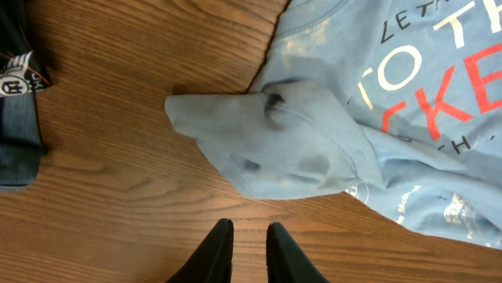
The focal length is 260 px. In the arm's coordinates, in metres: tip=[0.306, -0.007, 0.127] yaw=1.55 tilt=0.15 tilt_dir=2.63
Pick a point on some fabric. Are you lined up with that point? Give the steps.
Fabric: pixel (25, 79)
Spot straight below the gripper: (240, 134)
Error right in the picture: about -0.145 m
Error up in the picture: about 0.046 m
Picture right, in the arm's axes = (cos(yaw), sin(yaw)) = (cos(1.55), sin(1.55)) = (0.021, 1.000)
Picture up, in the arm's axes = (-sin(yaw), cos(yaw)) = (-1.000, 0.021)
Move = error right * picture right + error up * picture up = -0.145 * (0.021, 1.000) + 0.046 * (-1.000, 0.021) = (-0.049, -0.144) m
Goal = tip + move = (0.306, -0.007) + (-0.049, -0.144) = (0.257, -0.151) m
Distance to move = sqrt((-0.049)^2 + (-0.144)^2) = 0.152 m
Lined up (within 0.02 m)? 0.152 >= 0.02, so no
